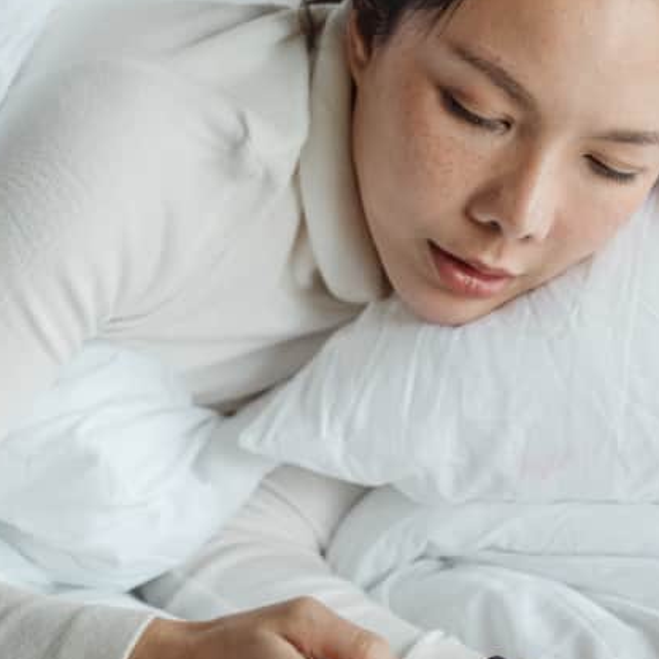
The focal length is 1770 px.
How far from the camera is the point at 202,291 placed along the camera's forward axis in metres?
1.15

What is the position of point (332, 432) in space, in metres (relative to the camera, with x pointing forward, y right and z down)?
(1.17, 0.00, 0.07)

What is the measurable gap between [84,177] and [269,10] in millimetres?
233

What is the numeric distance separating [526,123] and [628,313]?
0.54 ft

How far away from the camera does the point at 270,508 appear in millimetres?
1283

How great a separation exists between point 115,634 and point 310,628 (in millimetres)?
108

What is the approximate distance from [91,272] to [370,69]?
0.71ft

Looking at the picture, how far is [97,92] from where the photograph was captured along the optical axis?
1.06 metres

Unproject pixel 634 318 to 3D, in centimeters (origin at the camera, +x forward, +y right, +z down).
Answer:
(112, 19, -1)

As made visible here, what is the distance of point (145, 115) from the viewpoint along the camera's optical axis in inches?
41.7

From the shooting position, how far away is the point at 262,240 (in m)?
1.15

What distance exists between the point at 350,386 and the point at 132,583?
0.67ft

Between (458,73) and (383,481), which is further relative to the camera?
(383,481)

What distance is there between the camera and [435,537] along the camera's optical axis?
1224 millimetres

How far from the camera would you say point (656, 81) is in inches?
40.0

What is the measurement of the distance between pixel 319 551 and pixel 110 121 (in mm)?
401

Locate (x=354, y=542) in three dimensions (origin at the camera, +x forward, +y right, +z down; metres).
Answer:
(1.27, 0.02, 0.15)

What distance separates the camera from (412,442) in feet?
3.80

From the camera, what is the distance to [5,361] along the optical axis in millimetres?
1022
